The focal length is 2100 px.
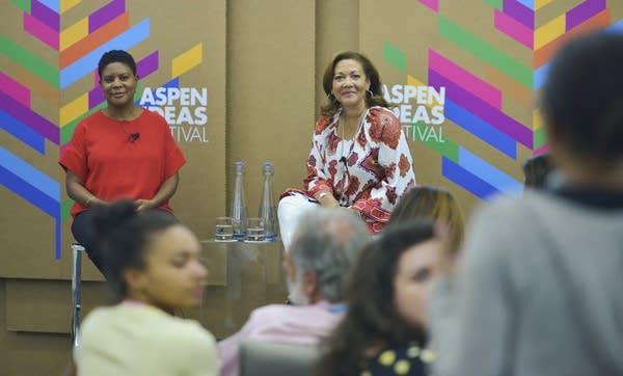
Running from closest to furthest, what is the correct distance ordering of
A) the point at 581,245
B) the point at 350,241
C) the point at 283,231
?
1. the point at 581,245
2. the point at 350,241
3. the point at 283,231

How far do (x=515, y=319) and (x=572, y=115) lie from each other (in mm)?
269

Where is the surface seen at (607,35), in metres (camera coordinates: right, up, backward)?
(0.36, 0.19, -2.58)

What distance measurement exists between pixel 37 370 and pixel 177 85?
5.72 feet

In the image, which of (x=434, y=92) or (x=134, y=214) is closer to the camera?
(x=134, y=214)

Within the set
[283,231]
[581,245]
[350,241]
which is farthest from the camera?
[283,231]

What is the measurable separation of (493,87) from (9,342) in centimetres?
294

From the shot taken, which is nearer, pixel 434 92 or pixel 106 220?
pixel 106 220

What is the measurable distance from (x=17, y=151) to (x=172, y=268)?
255 inches

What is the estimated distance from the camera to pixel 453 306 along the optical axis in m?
2.92

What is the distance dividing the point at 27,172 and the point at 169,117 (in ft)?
2.73

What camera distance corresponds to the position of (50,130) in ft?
35.1

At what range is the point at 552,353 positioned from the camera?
8.57 feet

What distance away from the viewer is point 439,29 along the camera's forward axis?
33.3ft

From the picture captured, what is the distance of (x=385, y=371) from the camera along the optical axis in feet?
12.2

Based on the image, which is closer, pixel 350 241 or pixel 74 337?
pixel 350 241

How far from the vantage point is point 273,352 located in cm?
400

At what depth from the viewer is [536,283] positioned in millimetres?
2580

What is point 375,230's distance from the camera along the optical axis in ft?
30.4

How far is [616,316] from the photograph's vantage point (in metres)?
2.60

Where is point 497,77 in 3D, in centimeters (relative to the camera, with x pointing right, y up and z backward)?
(90, 54, -1015)

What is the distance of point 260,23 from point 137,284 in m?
6.16

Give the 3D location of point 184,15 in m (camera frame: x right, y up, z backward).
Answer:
(-0.63, 0.86, -10.42)
